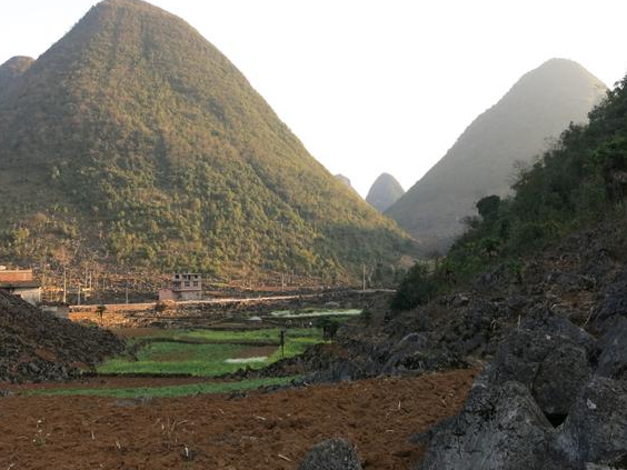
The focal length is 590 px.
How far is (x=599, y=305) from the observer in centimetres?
1237

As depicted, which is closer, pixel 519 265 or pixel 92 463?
pixel 92 463

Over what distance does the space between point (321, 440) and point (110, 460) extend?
2.43 metres

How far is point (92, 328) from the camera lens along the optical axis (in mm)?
40958

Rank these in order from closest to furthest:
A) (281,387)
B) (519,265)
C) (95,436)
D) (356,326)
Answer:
(95,436)
(281,387)
(519,265)
(356,326)

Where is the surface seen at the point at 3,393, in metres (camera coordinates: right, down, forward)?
(-8.74, 4.49, 16.76)

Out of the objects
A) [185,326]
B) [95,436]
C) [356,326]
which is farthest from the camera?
[185,326]

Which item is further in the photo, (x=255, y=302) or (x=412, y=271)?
(x=255, y=302)

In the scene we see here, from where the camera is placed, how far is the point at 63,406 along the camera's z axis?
1248 cm

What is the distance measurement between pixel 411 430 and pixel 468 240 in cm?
4849

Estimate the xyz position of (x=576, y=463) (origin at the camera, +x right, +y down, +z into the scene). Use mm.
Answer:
(2080, 1813, 4708)

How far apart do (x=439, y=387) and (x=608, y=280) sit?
888 centimetres

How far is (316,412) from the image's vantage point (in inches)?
328

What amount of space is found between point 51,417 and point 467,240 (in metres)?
47.9

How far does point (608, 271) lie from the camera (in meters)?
16.7

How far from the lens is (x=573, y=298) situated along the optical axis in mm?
15783

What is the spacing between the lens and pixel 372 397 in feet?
29.1

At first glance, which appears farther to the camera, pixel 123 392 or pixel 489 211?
pixel 489 211

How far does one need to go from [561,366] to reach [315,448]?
2.74 meters

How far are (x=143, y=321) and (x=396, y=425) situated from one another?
169 feet

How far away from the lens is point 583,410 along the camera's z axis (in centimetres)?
479

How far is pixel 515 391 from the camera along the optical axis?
17.4ft

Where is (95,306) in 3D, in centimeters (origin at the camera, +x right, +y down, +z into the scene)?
(-2455, 801, 6673)
